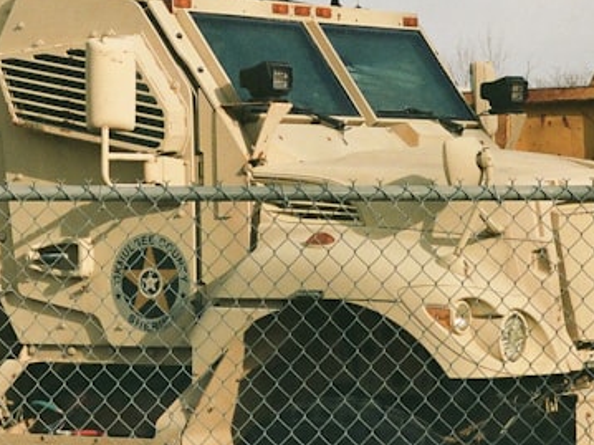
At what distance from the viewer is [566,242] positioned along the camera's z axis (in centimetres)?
739

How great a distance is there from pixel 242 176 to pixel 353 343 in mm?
977

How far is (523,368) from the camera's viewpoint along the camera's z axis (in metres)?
6.93

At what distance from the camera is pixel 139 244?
7.85 meters

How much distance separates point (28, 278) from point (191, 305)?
880mm

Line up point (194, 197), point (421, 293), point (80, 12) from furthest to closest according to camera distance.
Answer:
1. point (80, 12)
2. point (421, 293)
3. point (194, 197)

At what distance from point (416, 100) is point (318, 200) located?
1.68 meters

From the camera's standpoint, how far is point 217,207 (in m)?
7.69

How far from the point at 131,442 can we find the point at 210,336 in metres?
0.58

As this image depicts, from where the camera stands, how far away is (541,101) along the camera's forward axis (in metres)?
10.5

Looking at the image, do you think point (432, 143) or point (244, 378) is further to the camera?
point (432, 143)

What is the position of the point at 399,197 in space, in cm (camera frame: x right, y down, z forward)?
(31, -8, 555)

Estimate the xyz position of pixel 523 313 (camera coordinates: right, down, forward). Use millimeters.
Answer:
(873, 351, 7030)

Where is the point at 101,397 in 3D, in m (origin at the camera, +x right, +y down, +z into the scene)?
(-0.89, 0.80, 8.17)

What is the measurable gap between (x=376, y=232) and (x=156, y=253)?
3.35ft

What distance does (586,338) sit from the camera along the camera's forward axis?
7.34 metres

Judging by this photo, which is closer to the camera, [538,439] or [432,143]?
[538,439]

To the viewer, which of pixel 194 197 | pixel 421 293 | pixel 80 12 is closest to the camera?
pixel 194 197

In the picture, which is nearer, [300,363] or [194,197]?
[194,197]

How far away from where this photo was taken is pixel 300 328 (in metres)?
7.34

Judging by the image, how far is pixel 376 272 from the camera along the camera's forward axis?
697 centimetres

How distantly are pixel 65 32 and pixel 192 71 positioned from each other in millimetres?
667

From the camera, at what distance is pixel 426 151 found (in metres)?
8.55
